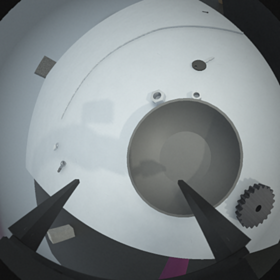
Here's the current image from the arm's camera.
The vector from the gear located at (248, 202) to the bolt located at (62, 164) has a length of 35.7 cm.
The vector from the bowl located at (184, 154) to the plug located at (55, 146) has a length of 35.0 cm.
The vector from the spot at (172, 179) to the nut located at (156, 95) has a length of 11.8 cm.
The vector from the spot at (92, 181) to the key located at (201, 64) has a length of 27.6 cm.
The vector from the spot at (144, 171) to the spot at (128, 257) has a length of 136.5 cm.
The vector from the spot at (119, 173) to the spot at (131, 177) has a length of 5.6 cm.
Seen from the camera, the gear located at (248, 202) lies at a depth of 6.9 cm.
